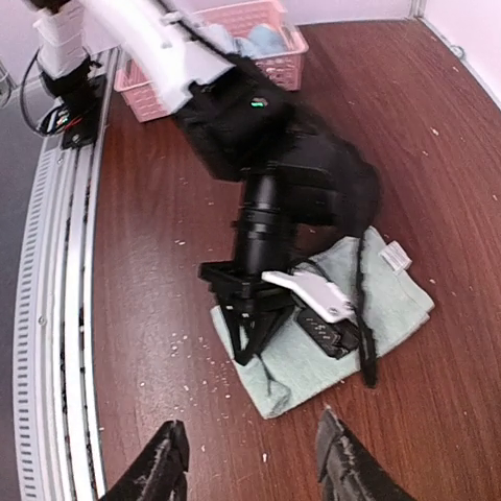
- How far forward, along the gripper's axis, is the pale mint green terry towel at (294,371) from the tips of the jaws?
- 20.0 cm.
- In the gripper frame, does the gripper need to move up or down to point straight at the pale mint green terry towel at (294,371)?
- Down.
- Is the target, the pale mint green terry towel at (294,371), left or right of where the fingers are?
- Right.
